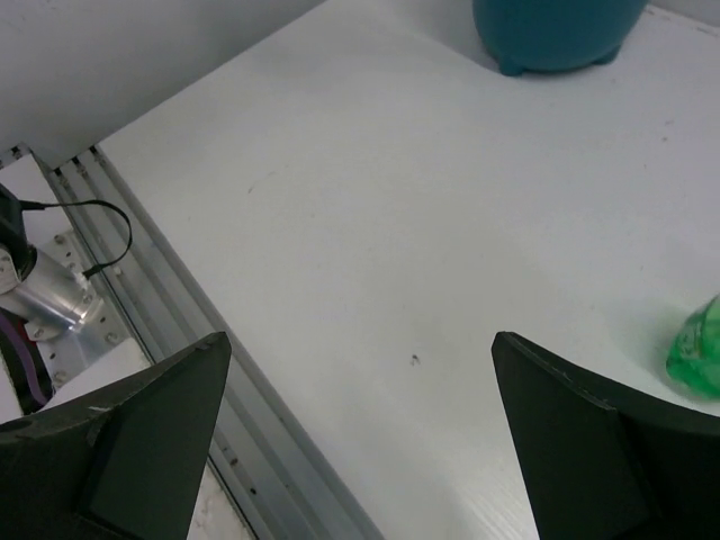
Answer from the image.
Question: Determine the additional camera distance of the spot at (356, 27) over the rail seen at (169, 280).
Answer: About 188 millimeters.

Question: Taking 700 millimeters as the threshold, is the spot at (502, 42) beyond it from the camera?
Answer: No.

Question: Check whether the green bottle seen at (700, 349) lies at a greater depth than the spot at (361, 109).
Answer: No.

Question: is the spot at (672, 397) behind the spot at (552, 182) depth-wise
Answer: No.

